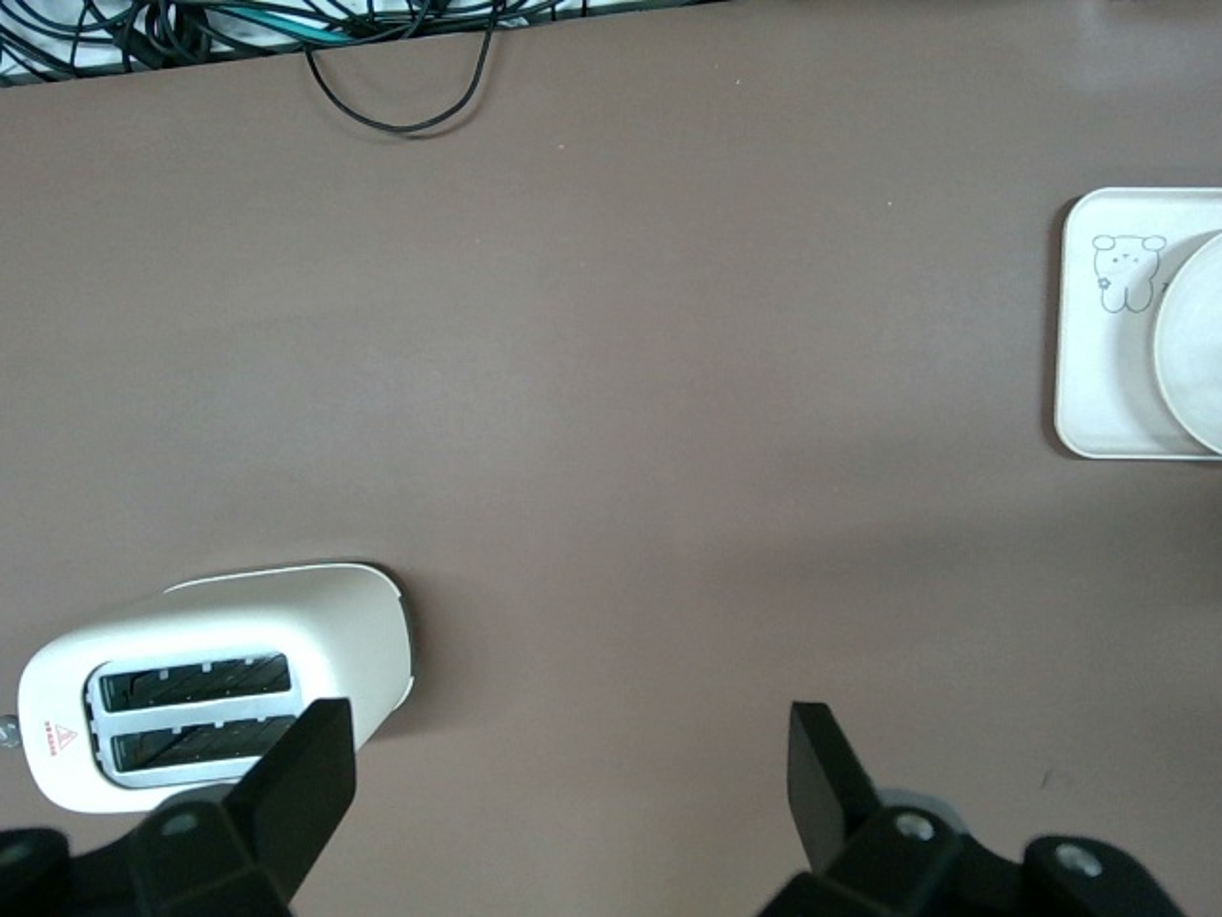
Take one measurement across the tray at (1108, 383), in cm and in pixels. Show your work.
Actual size: about 22.2 cm
Opposite edges: (1137, 188), (1137, 457)
Size in pixels = 457 - 188 = 269 px
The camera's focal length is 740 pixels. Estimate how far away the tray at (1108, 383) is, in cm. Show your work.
Distance from the camera = focal length * actual size / size in pixels = 740 * 22.2 / 269 = 61.1 cm
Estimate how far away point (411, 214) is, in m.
0.617
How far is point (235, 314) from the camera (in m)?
0.625
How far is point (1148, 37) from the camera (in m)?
0.600
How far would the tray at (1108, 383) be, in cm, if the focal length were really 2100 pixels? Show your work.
Distance from the camera = focal length * actual size / size in pixels = 2100 * 22.2 / 269 = 173.3 cm
